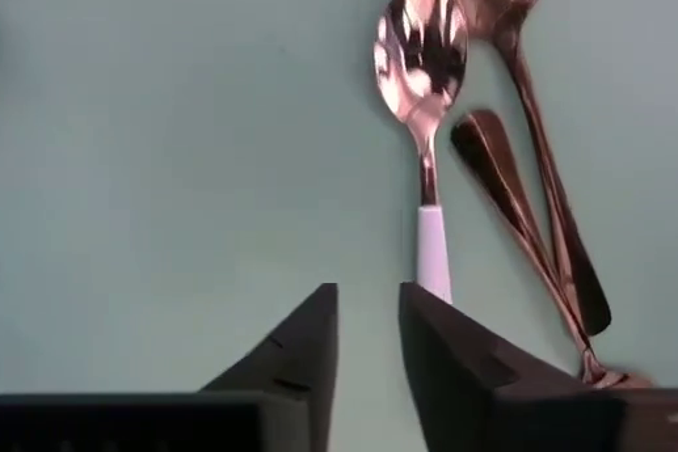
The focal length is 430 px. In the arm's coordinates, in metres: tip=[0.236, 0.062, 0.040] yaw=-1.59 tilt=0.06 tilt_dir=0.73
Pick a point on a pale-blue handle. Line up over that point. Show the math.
Pale-blue handle: at (436, 267)
Where the gripper would land: (373, 239)
Error right in the image: about 0.024 m
Error up in the image: about -0.011 m
Image right, in the arm's axes = (cos(yaw), sin(yaw)) = (cos(-1.59), sin(-1.59)) = (-0.019, -1.000)
Image up, in the arm's axes = (-sin(yaw), cos(yaw)) = (1.000, -0.019)
Move = error right * image right + error up * image up = 0.024 * (-0.019, -1.000) + (-0.011) * (1.000, -0.019) = (-0.011, -0.024) m
Goal = tip + move = (0.236, 0.062) + (-0.011, -0.024) = (0.225, 0.038) m
Length of the move = sqrt((-0.011)^2 + (-0.024)^2) = 0.026 m
Lined up before the move (within 0.02 m)? 0.026 >= 0.02, so no
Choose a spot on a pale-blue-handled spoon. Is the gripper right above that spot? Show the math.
Pale-blue-handled spoon: at (422, 118)
Where the gripper would land: (373, 239)
Error right in the image: about 0.016 m
Error up in the image: about 0.044 m
Image right, in the arm's axes = (cos(yaw), sin(yaw)) = (cos(-1.59), sin(-1.59)) = (-0.019, -1.000)
Image up, in the arm's axes = (-sin(yaw), cos(yaw)) = (1.000, -0.019)
Move = error right * image right + error up * image up = 0.016 * (-0.019, -1.000) + 0.044 * (1.000, -0.019) = (0.044, -0.017) m
Goal = tip + move = (0.236, 0.062) + (0.044, -0.017) = (0.280, 0.045) m
Length of the move = sqrt(0.044^2 + (-0.017)^2) = 0.047 m
Lined up (within 0.02 m)? 0.047 >= 0.02, so no
